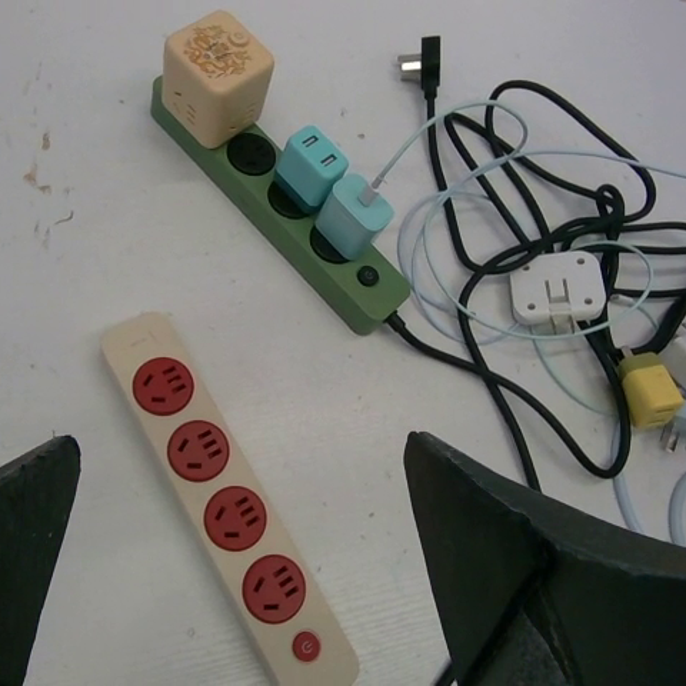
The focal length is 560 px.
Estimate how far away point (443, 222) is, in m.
0.464
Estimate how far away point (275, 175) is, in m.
0.398
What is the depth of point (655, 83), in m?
0.591
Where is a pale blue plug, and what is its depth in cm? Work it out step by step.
Position in the image: (310, 167)
Edge pixels: (285, 192), (332, 144)
Span in pixels = √((332 - 285)² + (192 - 144)²) = 67 px
True span ≈ 4.7 cm
Depth = focal length × true span / span in pixels = 560 × 4.7 / 67 = 39.3 cm
